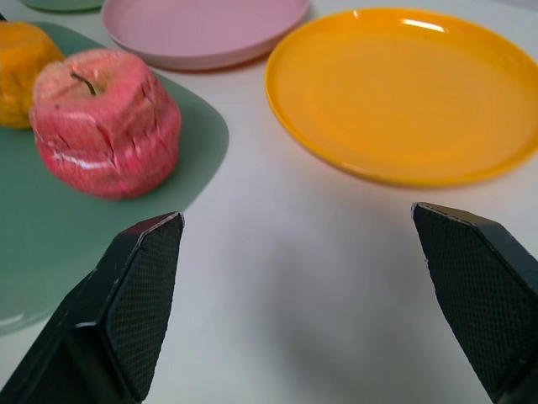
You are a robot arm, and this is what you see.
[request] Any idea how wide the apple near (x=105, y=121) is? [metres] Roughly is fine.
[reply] approximately 0.07 m
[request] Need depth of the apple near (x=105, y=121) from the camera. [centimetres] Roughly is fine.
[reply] approximately 16 cm
